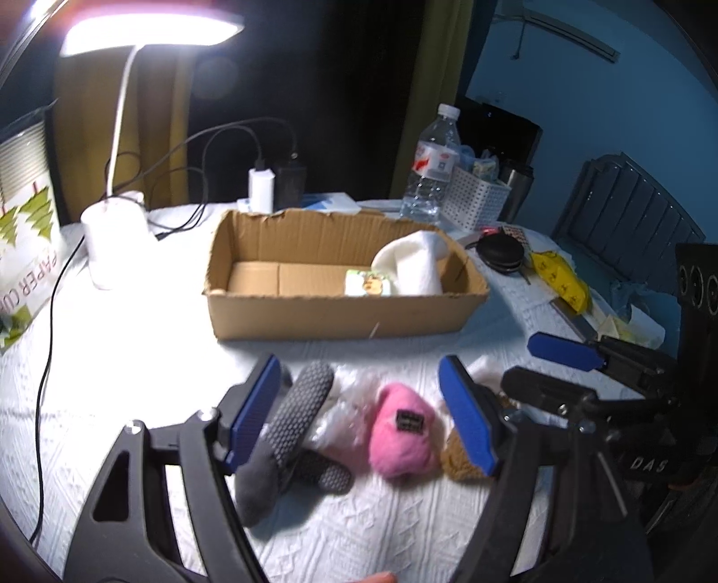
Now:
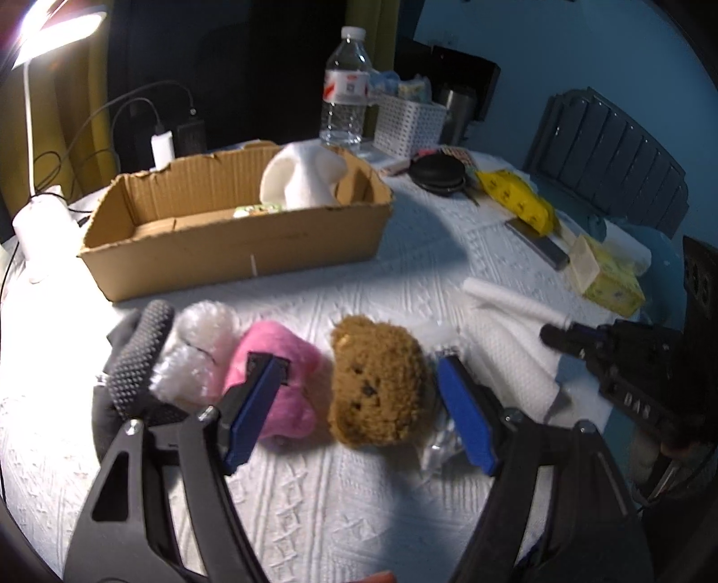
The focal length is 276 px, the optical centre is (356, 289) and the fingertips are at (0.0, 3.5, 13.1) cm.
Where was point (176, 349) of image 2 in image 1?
[335, 405]
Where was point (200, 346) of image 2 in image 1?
[355, 404]
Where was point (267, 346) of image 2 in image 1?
[408, 405]
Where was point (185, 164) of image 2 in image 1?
[300, 215]
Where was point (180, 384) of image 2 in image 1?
[337, 435]
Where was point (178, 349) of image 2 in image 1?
[337, 406]
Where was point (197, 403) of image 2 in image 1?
[343, 450]
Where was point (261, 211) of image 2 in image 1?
[377, 280]
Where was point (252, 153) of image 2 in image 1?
[364, 219]
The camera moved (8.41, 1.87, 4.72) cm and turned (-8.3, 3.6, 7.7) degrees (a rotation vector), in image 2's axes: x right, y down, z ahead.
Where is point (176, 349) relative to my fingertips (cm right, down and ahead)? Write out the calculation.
Same point in image 1: (335, 405)
Lens distortion: too large to triangulate
Depth by eye ≈ 12.6 cm
Right of the camera ≈ -10.0 cm
Down from the camera ≈ 3.3 cm
From the fingertips = (right, down, depth) - fingertips = (-10.0, 3.3, 12.6) - (0.0, 3.5, 13.1) = (-10.0, -0.2, -0.5) cm
If I closed now, would that point be between the fingertips? no
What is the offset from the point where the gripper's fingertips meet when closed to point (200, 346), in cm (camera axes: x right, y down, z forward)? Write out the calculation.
Same point in image 1: (355, 404)
Lens distortion: too large to triangulate
Depth by eye ≈ 13.4 cm
Right of the camera ≈ -8.8 cm
Down from the camera ≈ 3.2 cm
From the fingertips = (right, down, depth) - fingertips = (-8.8, 3.2, 13.4) - (0.0, 3.5, 13.1) = (-8.8, -0.3, 0.3) cm
If I closed now, would that point be between the fingertips? no
